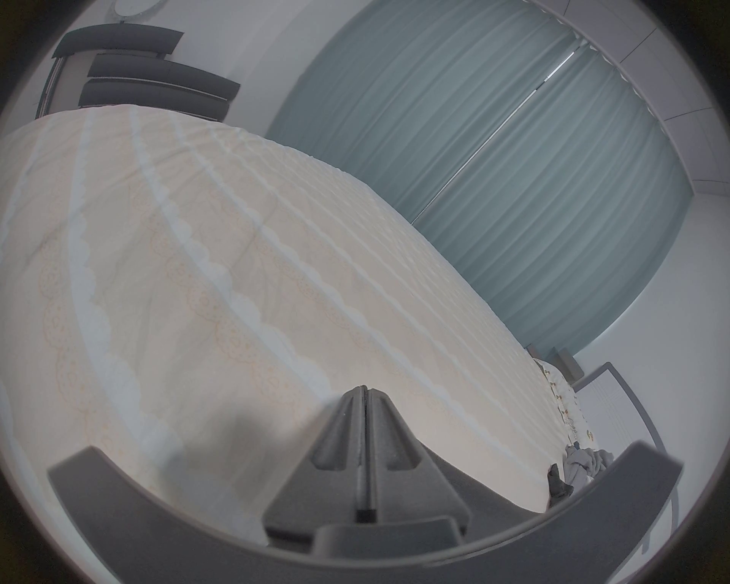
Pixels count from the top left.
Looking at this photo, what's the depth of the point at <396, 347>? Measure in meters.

0.179 m.

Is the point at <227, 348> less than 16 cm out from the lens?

Yes

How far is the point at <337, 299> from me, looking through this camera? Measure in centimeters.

Close to 17.2 cm.

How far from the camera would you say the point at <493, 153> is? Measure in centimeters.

Around 95.0 cm.

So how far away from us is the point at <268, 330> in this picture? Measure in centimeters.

Its depth is about 10.9 cm.

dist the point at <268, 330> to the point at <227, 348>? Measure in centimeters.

Approximately 2.7 cm.

